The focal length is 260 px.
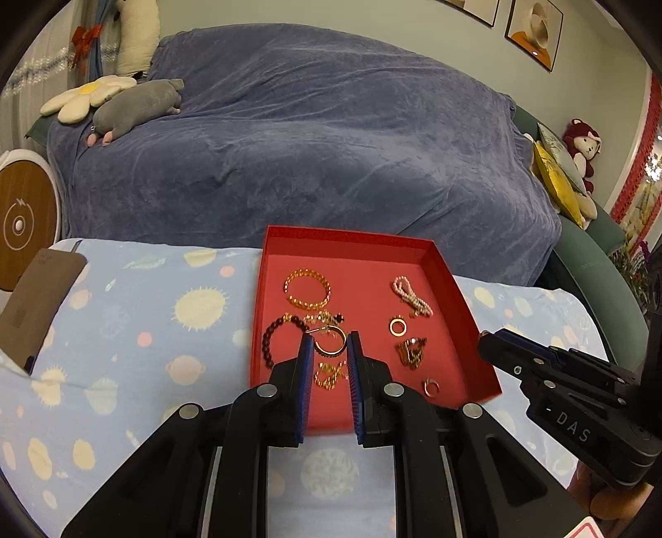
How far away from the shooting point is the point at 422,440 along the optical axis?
0.183ft

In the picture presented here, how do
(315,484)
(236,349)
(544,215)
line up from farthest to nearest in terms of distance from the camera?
(544,215), (236,349), (315,484)

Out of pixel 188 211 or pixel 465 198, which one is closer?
pixel 188 211

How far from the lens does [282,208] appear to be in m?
0.721

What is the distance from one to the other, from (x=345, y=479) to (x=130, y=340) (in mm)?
262

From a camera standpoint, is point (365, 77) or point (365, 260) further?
point (365, 77)

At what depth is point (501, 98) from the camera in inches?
39.67

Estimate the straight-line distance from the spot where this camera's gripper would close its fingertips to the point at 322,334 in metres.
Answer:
0.153

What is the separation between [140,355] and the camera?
0.679 feet

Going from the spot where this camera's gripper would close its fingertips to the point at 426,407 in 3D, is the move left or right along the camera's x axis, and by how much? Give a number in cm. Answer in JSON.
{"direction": "right", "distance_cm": 2.9}

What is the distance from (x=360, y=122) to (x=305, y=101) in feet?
0.781

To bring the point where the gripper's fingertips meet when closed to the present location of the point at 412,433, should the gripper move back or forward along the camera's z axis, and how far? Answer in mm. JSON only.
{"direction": "back", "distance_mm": 72}

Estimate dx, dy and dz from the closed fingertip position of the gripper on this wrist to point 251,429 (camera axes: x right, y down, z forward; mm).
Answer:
(-21, 5, -75)

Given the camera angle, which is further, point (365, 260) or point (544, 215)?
point (544, 215)

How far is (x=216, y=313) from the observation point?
0.880 feet

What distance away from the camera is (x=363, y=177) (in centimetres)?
69.6

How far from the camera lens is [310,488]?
165 mm

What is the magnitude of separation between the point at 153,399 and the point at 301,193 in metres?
0.638

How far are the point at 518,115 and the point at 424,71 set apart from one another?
0.739 metres

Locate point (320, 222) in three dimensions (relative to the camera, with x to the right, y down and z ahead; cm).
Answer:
(-3.6, -16.6, 75.1)

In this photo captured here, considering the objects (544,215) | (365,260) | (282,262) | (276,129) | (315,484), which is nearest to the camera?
(315,484)

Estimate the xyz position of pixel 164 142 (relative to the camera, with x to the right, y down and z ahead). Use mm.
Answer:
(-531, -429, 594)

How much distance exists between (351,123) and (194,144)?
594 millimetres

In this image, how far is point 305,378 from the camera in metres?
0.085

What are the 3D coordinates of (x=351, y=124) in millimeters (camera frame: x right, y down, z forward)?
(76, -601, 875)

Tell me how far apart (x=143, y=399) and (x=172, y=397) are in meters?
0.034

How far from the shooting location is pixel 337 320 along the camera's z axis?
29.3 cm
